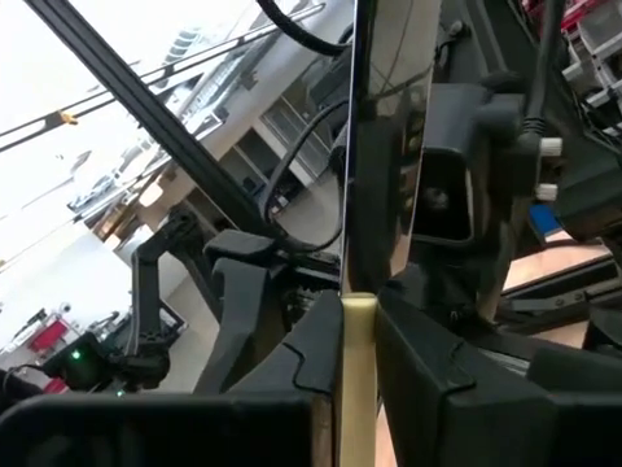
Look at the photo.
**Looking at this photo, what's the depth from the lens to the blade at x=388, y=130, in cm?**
~10.3 centimeters

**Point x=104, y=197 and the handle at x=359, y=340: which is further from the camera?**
point x=104, y=197

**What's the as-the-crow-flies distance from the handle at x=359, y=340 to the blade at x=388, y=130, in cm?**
~5.1 centimeters

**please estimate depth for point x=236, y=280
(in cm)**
~16.5 centimeters

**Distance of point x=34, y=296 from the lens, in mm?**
~4509 millimeters

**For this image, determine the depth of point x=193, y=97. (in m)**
~4.946 meters

